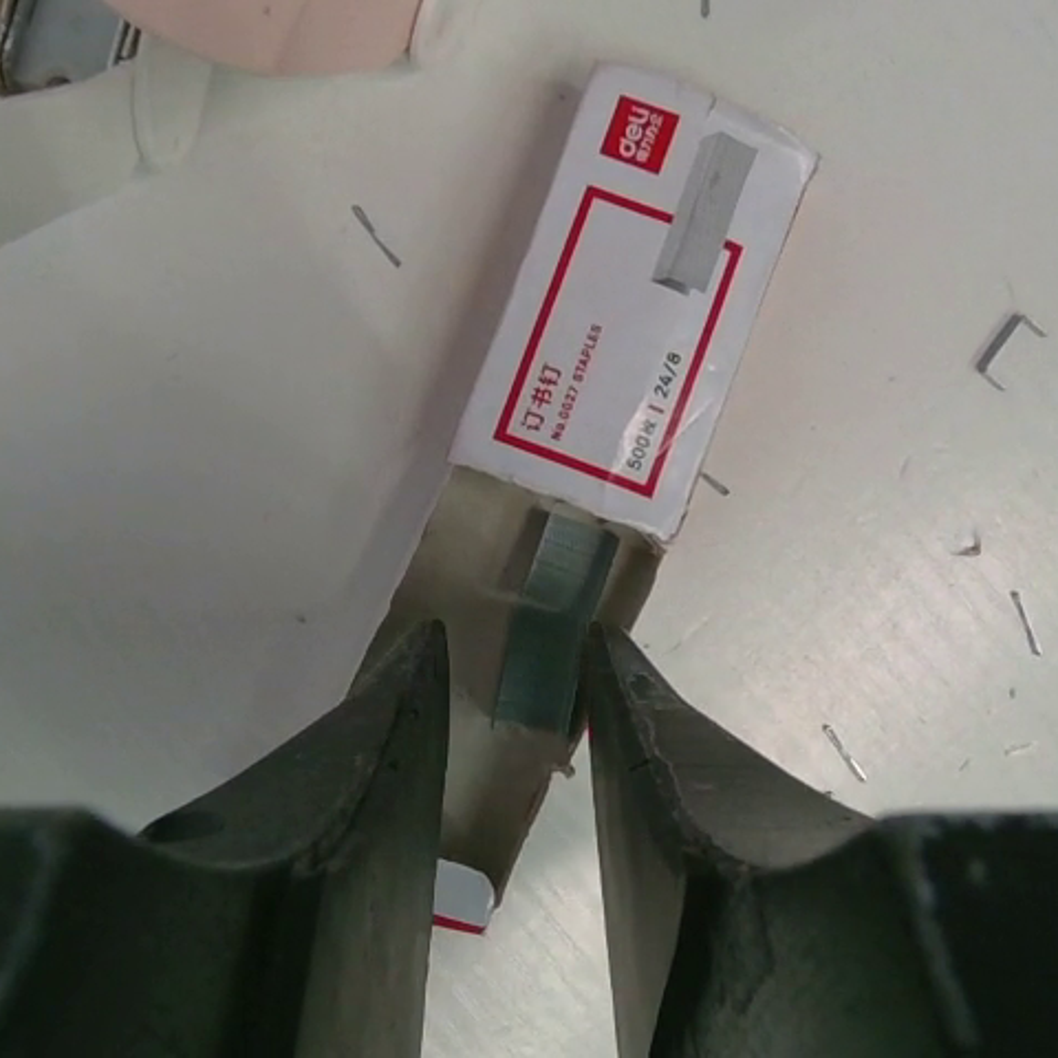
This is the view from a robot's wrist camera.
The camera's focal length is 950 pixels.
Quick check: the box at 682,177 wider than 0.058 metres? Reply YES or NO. NO
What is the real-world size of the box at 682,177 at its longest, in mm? Around 66 millimetres
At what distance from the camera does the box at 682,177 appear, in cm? Around 14.7 centimetres
